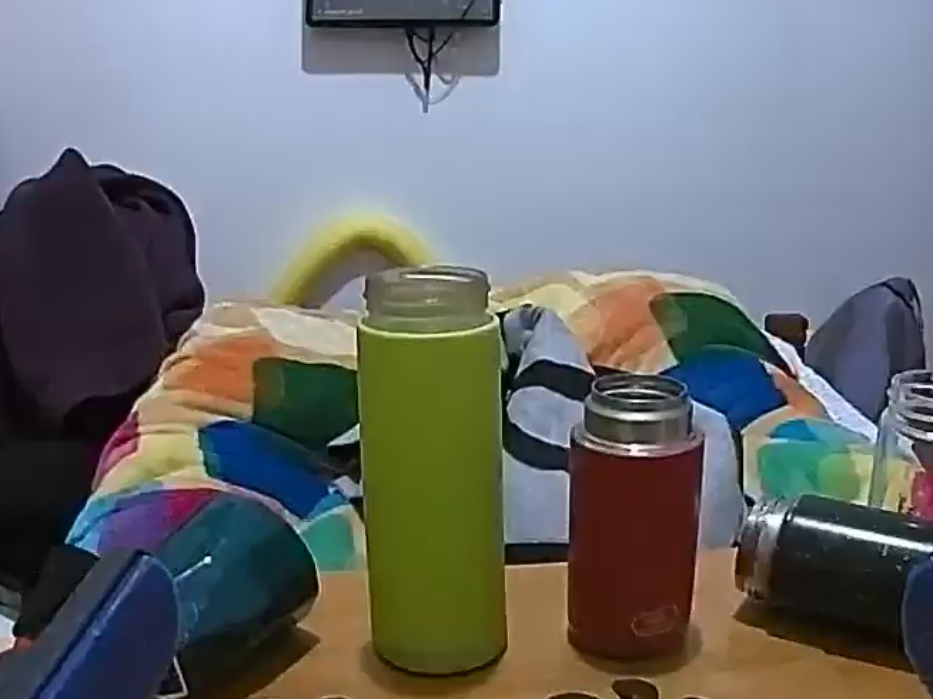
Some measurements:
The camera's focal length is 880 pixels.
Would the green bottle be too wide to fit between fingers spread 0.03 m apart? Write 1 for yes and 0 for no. 1
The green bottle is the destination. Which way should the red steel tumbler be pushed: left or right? left
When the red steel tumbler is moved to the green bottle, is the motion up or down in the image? up
